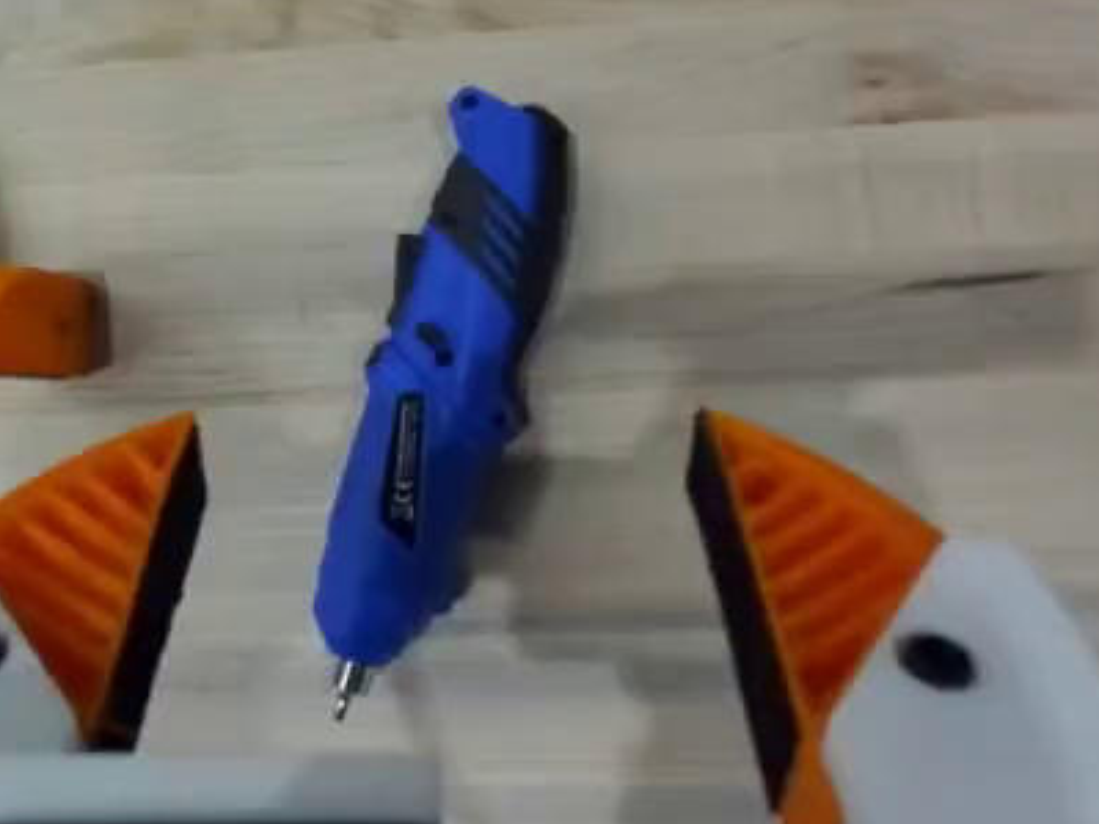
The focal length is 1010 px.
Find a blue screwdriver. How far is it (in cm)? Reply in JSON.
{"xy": [477, 265], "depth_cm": 33.8}
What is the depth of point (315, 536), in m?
0.383
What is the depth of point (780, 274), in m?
0.361
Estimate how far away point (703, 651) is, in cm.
36.4
